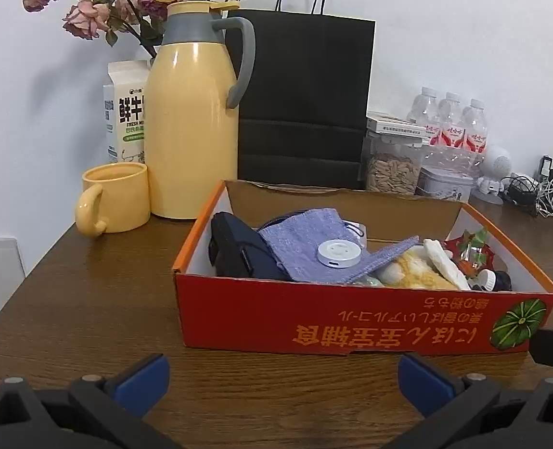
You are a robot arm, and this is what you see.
what is distance of the yellow thermos jug at (191, 114) to the camera
Answer in a sentence. Relative to the camera, the yellow thermos jug at (191, 114) sits at a depth of 453 millimeters.
Work out how far the brown wooden table at (95, 312) is from the camera's viewpoint. Answer in a sentence. The brown wooden table at (95, 312) appears at a camera distance of 304 millimeters.
From the viewpoint of this shot, is the yellow mug at (116, 203) under 300 millimeters away? Nope.
Which one's nearer, the purple knitted pouch at (316, 244) or pixel (448, 63)? Answer in a sentence. Comparing the purple knitted pouch at (316, 244) with pixel (448, 63), the nearer to the camera is the purple knitted pouch at (316, 244).
For this image, determine the depth of the red cardboard box at (364, 322). Answer in a sentence. The distance between the lens and the red cardboard box at (364, 322) is 253 millimeters.
Distance from the red cardboard box at (364, 322) to the yellow thermos jug at (191, 114)? Answer in a sentence. The distance separating the yellow thermos jug at (191, 114) and the red cardboard box at (364, 322) is roughly 345 millimeters.
Estimate depth: the dark blue case at (239, 254). Answer in a sentence. The camera sees the dark blue case at (239, 254) at a depth of 291 millimeters.
